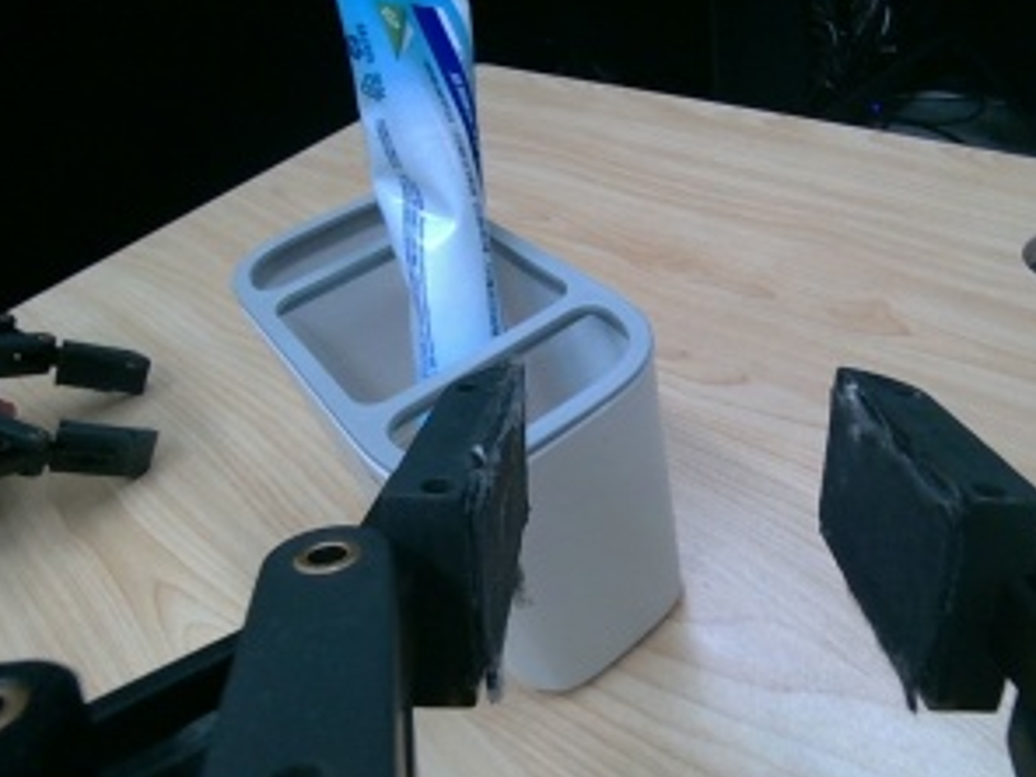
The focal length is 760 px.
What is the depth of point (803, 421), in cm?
31.4
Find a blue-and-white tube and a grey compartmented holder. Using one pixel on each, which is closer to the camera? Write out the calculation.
Blue-and-white tube: pixel (407, 22), depth ≈ 20.6 cm
Grey compartmented holder: pixel (320, 285), depth ≈ 23.8 cm
Comparison: 20.6 < 23.8
Answer: blue-and-white tube
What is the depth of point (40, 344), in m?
0.367
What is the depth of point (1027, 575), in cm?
7.4
